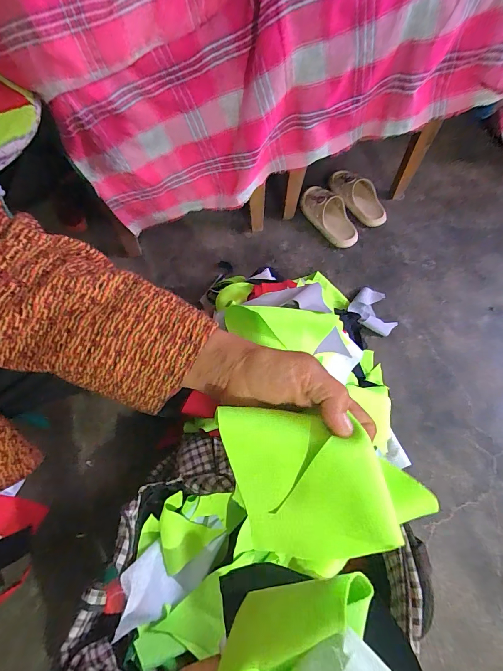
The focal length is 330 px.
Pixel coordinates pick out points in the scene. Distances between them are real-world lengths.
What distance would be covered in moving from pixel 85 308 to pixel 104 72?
48.7cm

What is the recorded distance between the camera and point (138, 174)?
2.213ft

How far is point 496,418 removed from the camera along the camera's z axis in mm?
715

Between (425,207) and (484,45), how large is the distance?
49.9 centimetres

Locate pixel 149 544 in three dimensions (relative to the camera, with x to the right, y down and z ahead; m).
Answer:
(-0.165, 0.337, 0.524)

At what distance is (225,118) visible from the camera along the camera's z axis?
0.614m

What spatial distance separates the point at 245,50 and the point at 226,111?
0.092 metres

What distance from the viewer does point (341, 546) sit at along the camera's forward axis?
207mm

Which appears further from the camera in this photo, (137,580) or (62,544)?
(62,544)

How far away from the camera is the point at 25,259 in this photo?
238 mm

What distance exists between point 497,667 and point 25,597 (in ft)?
2.651

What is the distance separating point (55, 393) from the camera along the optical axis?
740 mm

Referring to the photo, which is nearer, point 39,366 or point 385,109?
point 39,366

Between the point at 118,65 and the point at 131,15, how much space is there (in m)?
0.065

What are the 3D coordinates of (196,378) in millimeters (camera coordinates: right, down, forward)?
(-44, 35, 265)

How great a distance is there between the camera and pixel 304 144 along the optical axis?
0.655 metres

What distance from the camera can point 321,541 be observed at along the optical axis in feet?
0.702

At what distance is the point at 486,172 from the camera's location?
1.075 meters

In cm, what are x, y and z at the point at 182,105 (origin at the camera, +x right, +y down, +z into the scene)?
(-12.5, -41.7, 59.2)

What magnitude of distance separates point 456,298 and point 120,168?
2.788ft

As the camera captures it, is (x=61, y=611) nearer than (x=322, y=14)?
No

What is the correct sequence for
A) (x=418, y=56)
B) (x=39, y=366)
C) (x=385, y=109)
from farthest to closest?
(x=385, y=109)
(x=418, y=56)
(x=39, y=366)

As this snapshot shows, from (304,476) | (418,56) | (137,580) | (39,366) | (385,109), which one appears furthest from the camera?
(385,109)
